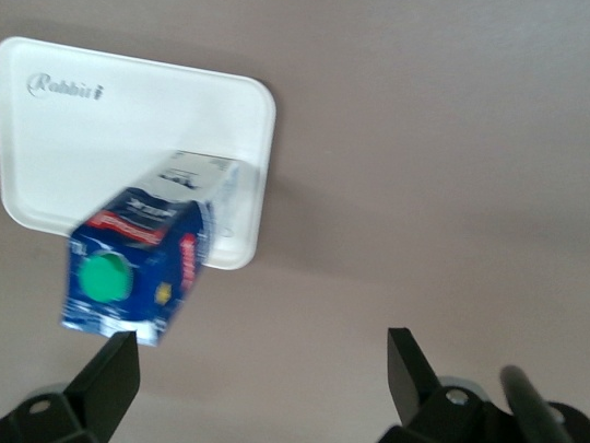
A grasp on the ribbed green cap @ <105, 272> requires a jaw opening of about 1.4 in.
Taking depth into account, the blue milk carton @ <139, 252> and the ribbed green cap @ <105, 272> are 1.0 in apart.
To fit around the blue milk carton @ <139, 252>, the fingers should spread 3.7 in.
The estimated depth of the blue milk carton @ <139, 252> from the camera is 11.1 in.
